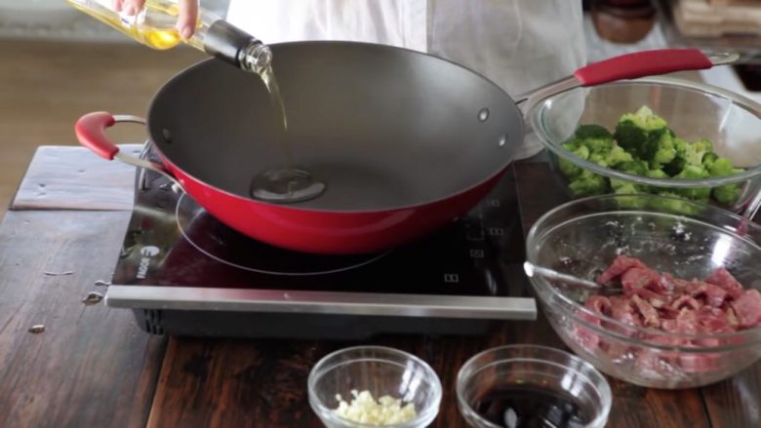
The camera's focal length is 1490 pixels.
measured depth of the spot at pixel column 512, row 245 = 139.3 centimetres
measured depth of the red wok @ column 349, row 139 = 151.9 centimetres
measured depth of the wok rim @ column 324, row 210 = 128.4 centimetres
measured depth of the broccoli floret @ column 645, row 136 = 152.9 centimetres
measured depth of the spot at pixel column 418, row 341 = 134.4 centimetres
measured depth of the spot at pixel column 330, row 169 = 149.3 centimetres
